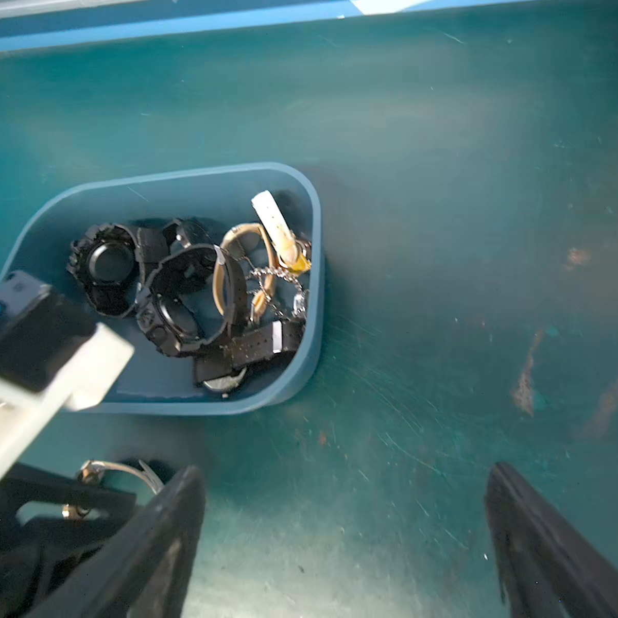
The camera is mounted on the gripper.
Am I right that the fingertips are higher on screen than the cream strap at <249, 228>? no
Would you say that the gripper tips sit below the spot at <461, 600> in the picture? no
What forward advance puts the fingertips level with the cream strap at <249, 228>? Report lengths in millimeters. 211 millimeters
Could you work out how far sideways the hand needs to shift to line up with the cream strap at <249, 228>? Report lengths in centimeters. 7.1 centimeters left
